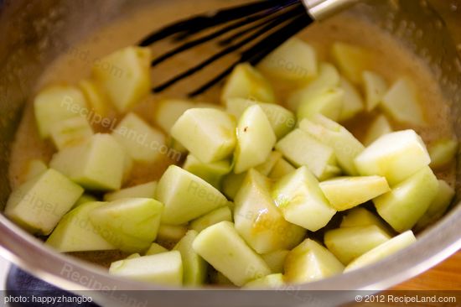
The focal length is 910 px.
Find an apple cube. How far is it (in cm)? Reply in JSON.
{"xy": [262, 217], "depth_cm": 33.3}
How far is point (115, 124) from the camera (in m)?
0.40
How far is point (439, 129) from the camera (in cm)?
39.4
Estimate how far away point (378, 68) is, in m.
0.42
